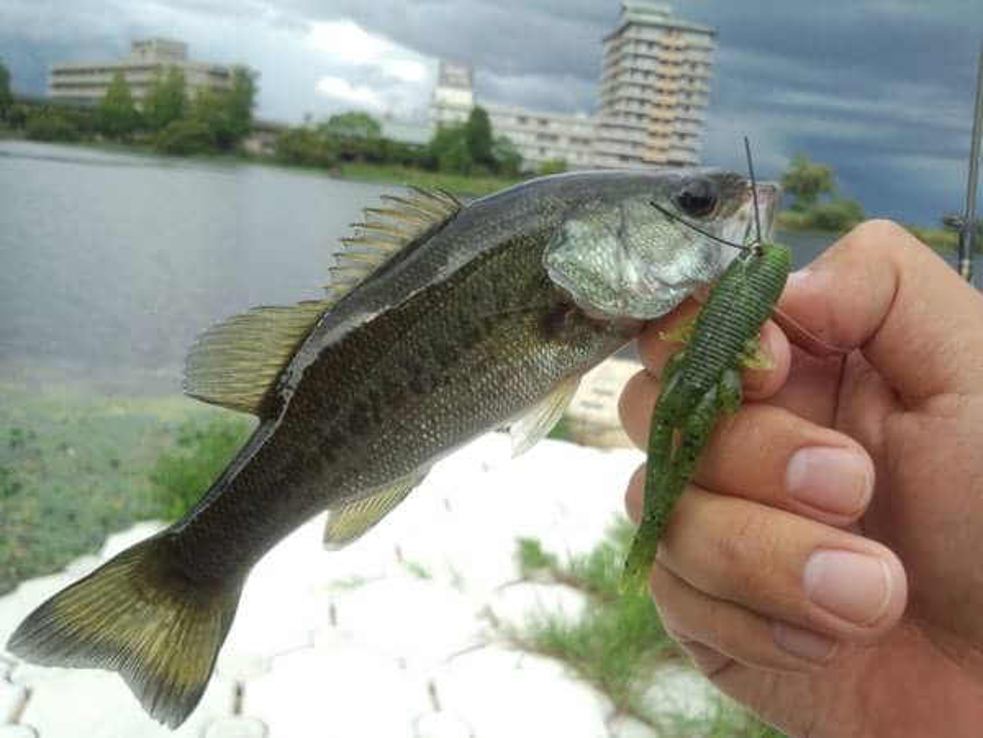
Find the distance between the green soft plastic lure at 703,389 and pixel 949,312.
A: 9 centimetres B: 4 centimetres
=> A
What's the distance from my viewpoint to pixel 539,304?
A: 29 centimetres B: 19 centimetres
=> A
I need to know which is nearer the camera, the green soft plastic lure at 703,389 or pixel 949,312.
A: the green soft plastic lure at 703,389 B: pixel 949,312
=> A
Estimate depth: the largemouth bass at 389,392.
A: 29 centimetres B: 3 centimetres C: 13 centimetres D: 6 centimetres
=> A
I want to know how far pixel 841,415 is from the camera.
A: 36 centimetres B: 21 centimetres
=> A
